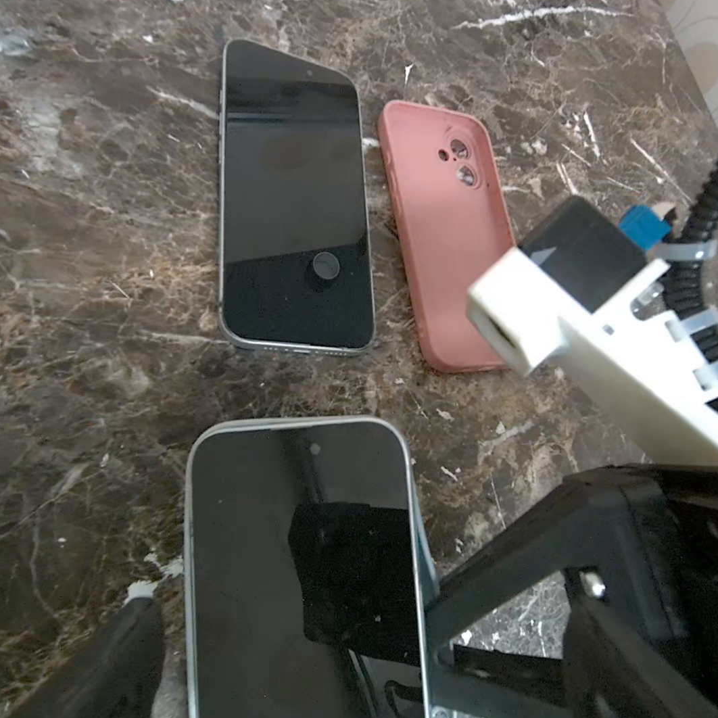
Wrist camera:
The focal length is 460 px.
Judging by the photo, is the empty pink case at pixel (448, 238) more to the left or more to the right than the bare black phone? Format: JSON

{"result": "right"}

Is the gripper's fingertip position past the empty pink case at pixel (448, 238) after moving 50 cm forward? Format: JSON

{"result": true}

